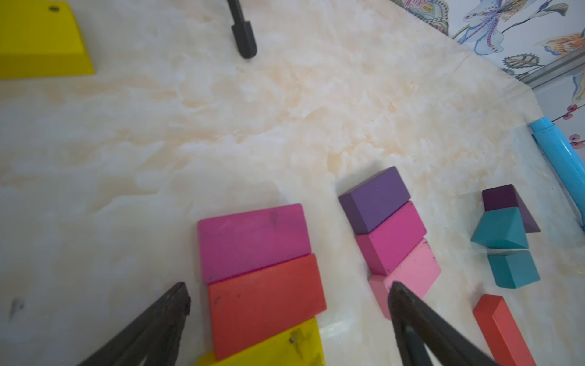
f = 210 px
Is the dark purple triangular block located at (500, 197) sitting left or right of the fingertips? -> Easy: right.
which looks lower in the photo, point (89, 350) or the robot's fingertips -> Point (89, 350) is lower in the photo.
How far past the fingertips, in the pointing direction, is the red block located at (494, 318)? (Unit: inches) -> 1.7 inches more.
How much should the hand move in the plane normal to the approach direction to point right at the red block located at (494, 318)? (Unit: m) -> To center the red block located at (494, 318) on the tool axis, the gripper moves 0.174 meters to the right and 0.090 meters down.
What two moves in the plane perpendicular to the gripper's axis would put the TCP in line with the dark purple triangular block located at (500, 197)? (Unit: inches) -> Move 9.6 inches to the right and 1.5 inches down.
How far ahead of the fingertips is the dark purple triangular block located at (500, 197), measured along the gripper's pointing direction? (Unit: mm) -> 139 millimeters more.
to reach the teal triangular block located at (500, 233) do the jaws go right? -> Yes
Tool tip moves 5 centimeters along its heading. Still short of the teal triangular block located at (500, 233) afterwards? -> Yes
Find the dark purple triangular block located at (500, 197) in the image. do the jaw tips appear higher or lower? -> The jaw tips are lower in the image.
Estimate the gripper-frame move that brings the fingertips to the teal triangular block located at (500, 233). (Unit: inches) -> Using the gripper's own axes, the move from the fingertips to the teal triangular block located at (500, 233) is 8.2 inches to the right, 1.9 inches down and 3.7 inches forward.
